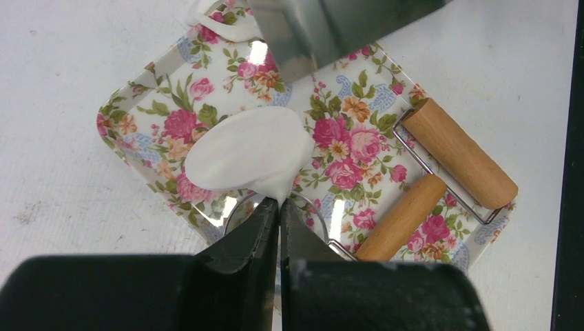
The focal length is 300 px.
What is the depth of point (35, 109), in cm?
22.4
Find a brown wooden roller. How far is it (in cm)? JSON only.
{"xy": [428, 123], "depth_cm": 23.7}
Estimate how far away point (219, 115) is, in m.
0.24
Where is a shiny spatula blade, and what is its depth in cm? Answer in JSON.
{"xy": [315, 30], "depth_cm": 20.8}
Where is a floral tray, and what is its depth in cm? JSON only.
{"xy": [213, 78], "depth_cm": 24.5}
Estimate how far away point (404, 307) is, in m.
0.03
